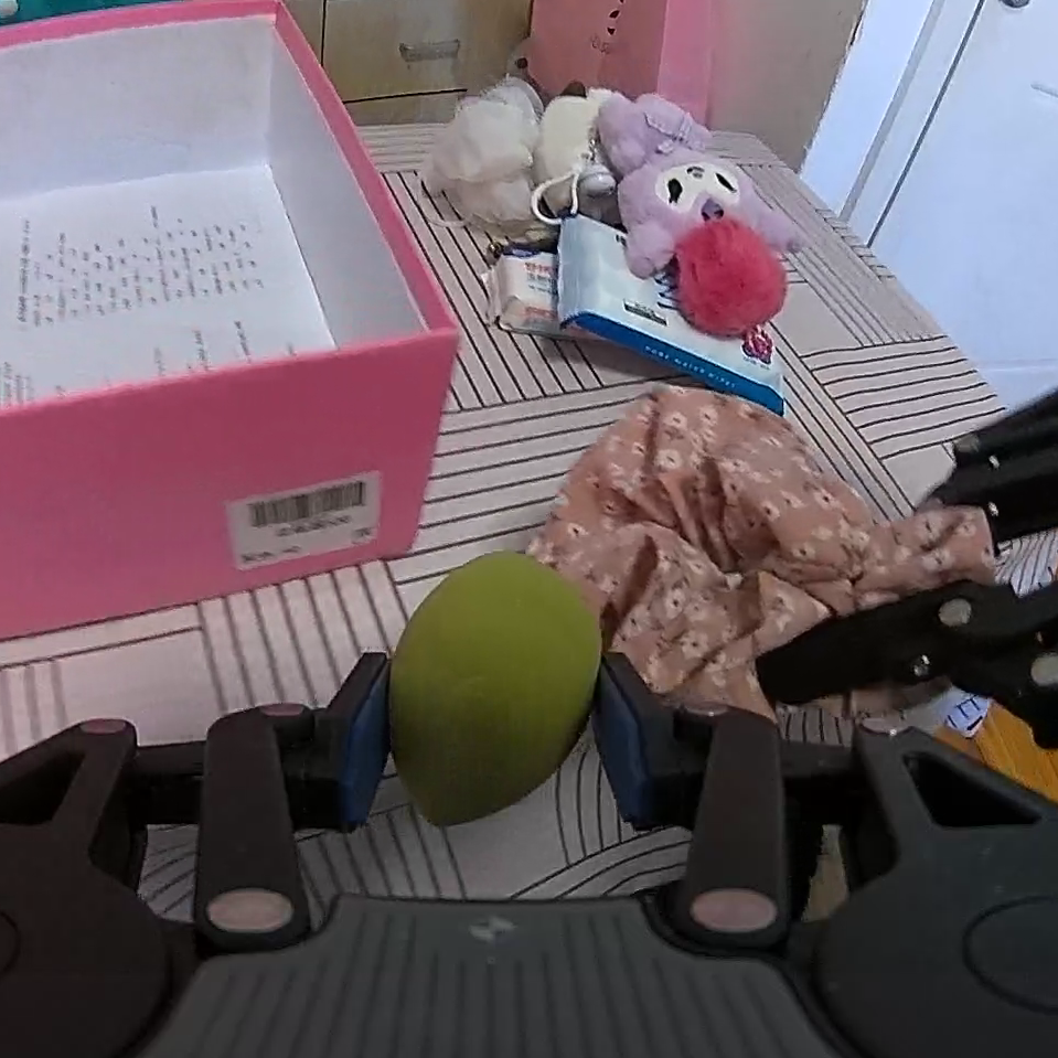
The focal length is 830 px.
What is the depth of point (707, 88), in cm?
87.3
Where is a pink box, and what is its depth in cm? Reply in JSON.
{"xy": [123, 334], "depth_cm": 34.9}
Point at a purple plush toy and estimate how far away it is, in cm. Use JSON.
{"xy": [669, 190], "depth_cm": 38.8}
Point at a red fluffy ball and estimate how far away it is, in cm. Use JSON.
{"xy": [729, 275], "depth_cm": 35.5}
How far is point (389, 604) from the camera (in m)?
0.293
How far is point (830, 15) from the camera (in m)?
0.676
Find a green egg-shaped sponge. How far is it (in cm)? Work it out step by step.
Pixel: (497, 658)
Opposite edges: (402, 636), (570, 748)
Size in the image = √((570 − 402)² + (748 − 636)²) = 202 px
Physical size ≈ 3.6 cm
Depth = focal length × physical size ÷ size in the image = 830 × 3.6 ÷ 202 = 14.8 cm
